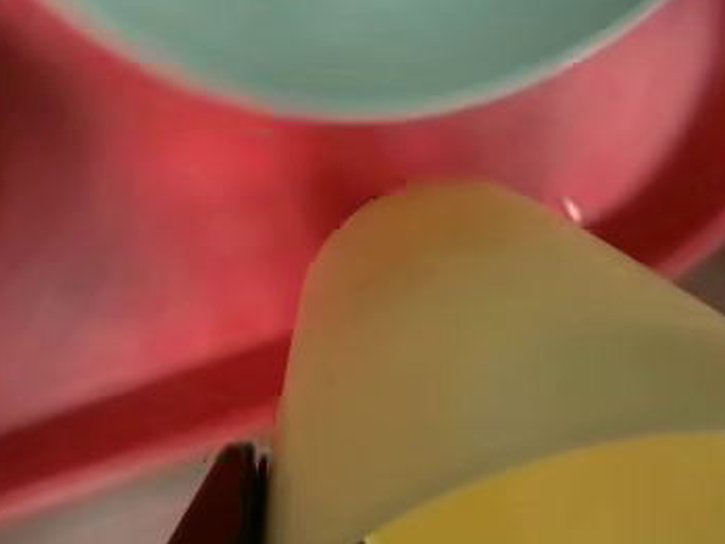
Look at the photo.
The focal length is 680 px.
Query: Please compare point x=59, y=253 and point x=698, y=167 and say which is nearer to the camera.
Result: Comparing point x=59, y=253 and point x=698, y=167, the smaller distance from the camera belongs to point x=59, y=253.
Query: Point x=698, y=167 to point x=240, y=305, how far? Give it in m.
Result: The estimated distance from point x=240, y=305 to point x=698, y=167 is 0.11 meters.
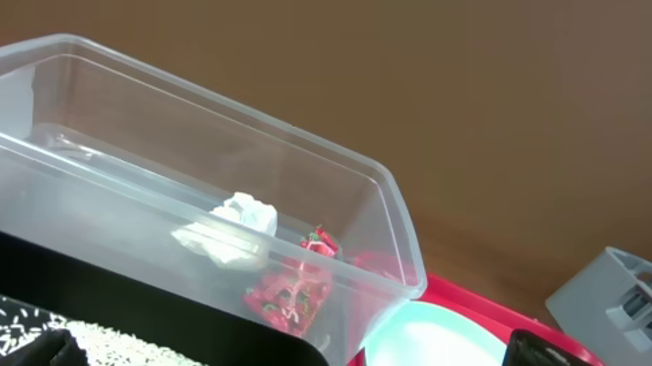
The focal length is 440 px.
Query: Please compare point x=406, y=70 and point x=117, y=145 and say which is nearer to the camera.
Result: Comparing point x=406, y=70 and point x=117, y=145, the smaller distance from the camera belongs to point x=117, y=145.
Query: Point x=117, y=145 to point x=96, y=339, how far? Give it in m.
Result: The estimated distance from point x=96, y=339 to point x=117, y=145 is 0.21 meters.
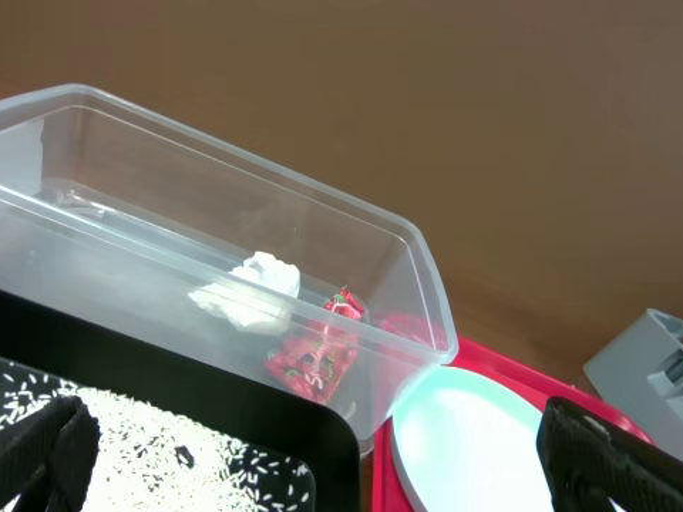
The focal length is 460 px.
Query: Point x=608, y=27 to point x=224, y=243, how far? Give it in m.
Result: The estimated distance from point x=224, y=243 to point x=608, y=27 is 0.48 meters.
